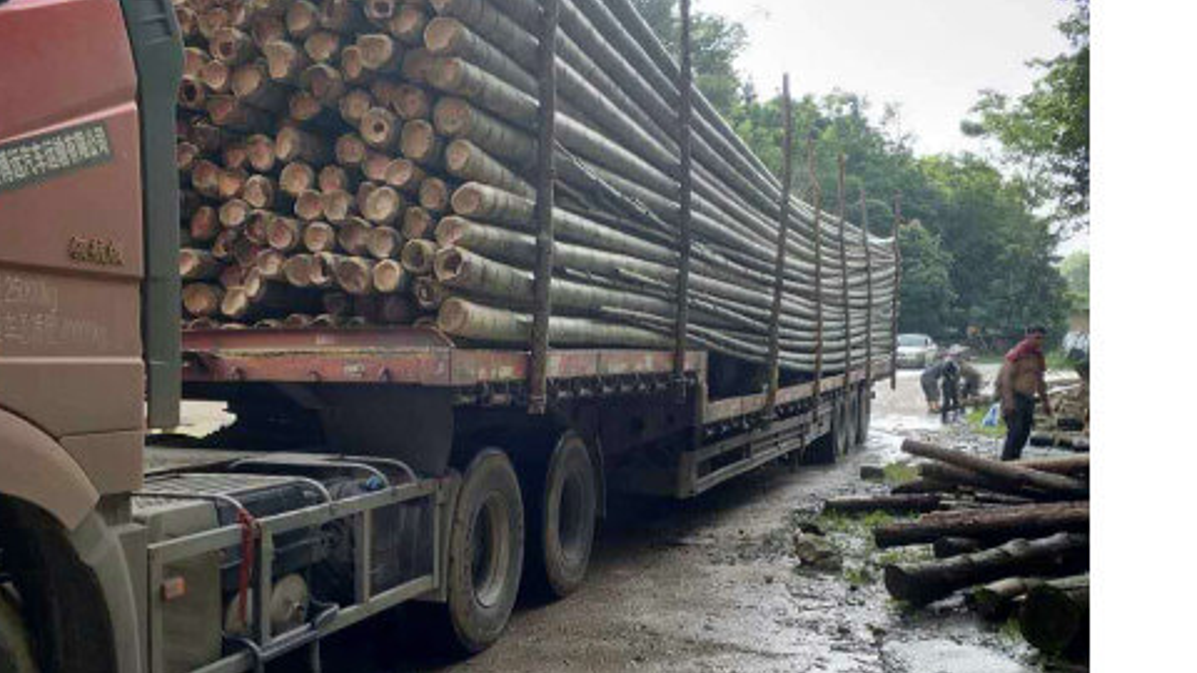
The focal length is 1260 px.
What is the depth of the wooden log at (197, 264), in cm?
566.8
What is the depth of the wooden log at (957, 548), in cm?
743.4
